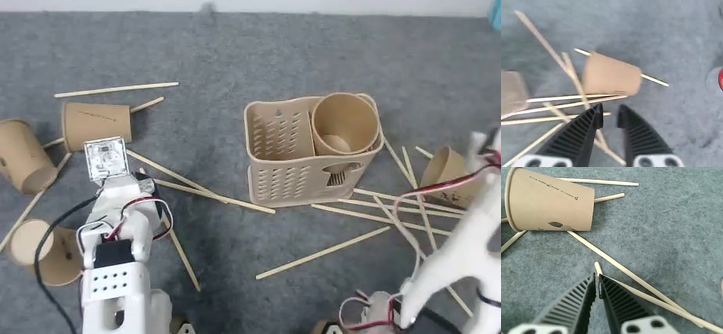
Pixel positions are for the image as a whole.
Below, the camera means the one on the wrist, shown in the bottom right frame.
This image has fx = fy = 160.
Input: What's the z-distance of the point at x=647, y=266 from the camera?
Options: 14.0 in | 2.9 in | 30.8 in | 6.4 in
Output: 6.4 in
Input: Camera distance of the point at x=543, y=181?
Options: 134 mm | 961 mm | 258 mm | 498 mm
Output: 134 mm
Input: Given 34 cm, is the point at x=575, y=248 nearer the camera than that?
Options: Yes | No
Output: Yes
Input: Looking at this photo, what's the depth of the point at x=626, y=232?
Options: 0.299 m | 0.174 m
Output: 0.174 m
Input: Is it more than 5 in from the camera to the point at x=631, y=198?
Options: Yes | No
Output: Yes
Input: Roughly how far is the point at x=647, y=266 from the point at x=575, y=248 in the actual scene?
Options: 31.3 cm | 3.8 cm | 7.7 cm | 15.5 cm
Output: 7.7 cm
